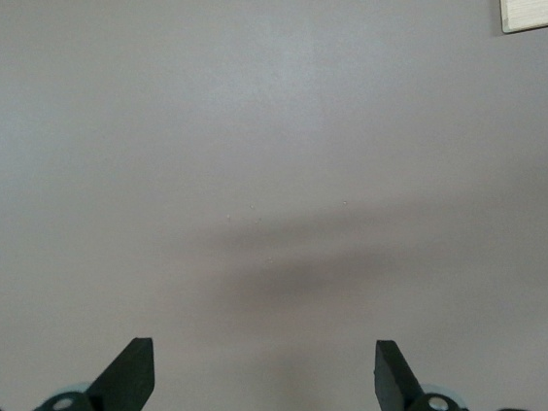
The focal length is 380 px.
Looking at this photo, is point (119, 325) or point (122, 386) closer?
point (122, 386)

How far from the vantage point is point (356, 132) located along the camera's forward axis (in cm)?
52.6

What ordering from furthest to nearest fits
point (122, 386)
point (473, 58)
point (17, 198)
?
point (17, 198)
point (473, 58)
point (122, 386)

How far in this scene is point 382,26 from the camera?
1.629 ft

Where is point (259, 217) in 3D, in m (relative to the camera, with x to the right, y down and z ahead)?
(-0.020, 0.017, 0.558)

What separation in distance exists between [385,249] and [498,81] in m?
0.28

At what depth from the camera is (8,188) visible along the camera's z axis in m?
0.58

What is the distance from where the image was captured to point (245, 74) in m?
0.52

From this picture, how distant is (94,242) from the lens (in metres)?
0.58

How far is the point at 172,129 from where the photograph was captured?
54.3cm

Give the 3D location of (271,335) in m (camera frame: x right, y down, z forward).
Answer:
(-0.003, 0.205, 0.593)

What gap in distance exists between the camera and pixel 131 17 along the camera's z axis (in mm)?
517

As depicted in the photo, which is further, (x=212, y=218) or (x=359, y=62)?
(x=212, y=218)

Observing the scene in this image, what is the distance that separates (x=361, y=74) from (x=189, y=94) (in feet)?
0.79

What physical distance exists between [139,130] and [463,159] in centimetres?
46.5

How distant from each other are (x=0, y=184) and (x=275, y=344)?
1.583 feet

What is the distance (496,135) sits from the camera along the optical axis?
513 millimetres

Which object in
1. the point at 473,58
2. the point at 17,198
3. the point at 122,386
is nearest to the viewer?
the point at 122,386

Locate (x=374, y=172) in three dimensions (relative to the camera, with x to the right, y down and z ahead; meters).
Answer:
(0.144, -0.047, 0.535)

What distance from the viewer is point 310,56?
511 mm

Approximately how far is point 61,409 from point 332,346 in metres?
0.54

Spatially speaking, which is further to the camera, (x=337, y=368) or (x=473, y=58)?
(x=337, y=368)

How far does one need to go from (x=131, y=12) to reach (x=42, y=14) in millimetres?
124
